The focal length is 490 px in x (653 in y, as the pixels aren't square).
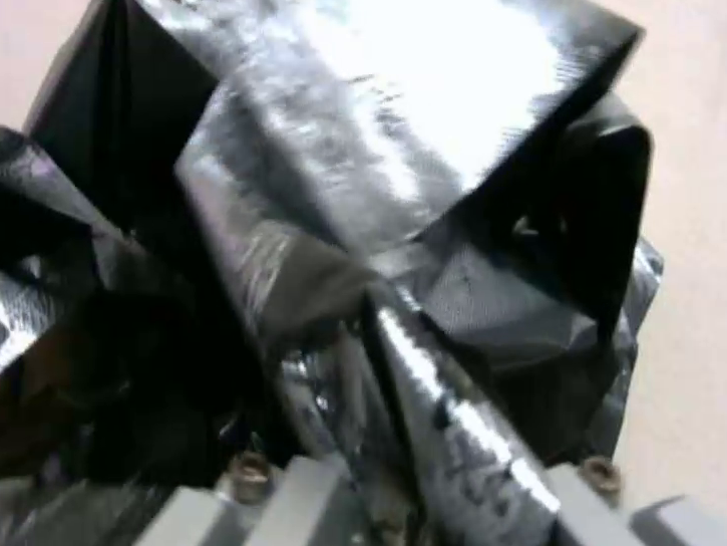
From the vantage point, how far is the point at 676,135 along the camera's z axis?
22.4cm

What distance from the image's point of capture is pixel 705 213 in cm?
22.8

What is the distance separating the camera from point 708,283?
0.23 metres

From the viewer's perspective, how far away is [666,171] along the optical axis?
0.746ft

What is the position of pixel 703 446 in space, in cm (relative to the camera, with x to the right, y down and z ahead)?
(17.5, 6.7, 24.6)

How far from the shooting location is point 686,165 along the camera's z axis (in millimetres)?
226

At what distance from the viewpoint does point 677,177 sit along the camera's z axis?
0.745 ft

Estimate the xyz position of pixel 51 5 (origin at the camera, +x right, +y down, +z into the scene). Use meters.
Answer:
(-0.165, -0.106, 0.261)

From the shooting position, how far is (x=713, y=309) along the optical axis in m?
0.23

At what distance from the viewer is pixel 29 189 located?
0.401ft

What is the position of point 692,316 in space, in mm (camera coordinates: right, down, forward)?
(161, 16, 236)

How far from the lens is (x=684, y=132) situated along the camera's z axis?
0.733 feet
